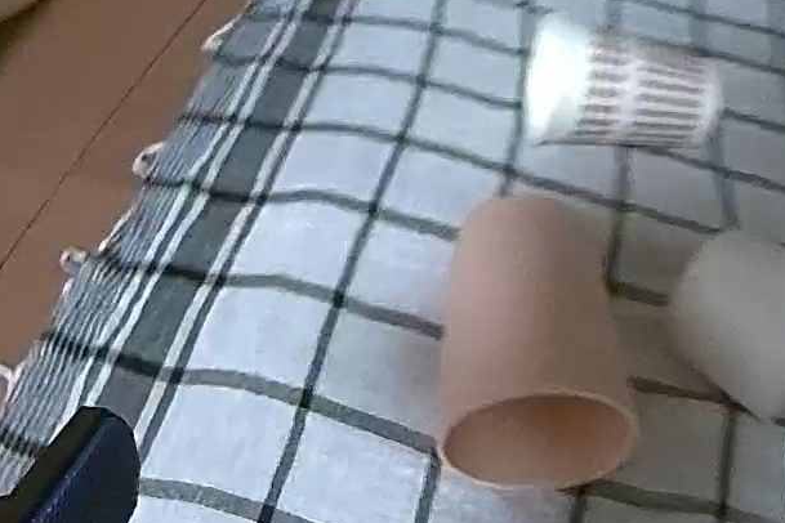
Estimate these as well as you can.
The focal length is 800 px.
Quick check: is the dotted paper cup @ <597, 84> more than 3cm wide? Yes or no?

Yes

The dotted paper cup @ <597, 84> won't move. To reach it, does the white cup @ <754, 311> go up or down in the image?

up

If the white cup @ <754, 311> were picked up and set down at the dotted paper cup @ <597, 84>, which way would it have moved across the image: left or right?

left

